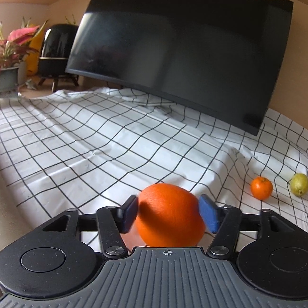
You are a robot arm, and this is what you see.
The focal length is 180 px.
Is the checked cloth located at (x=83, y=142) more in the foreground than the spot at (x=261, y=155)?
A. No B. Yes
B.
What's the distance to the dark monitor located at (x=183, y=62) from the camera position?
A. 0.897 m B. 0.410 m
B.
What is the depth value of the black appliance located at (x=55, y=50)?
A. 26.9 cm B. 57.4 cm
B.
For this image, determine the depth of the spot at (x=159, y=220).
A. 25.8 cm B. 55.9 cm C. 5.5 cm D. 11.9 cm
D.
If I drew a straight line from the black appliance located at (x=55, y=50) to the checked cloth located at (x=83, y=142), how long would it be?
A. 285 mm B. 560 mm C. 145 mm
B.
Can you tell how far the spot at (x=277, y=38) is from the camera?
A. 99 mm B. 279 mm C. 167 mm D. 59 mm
B.
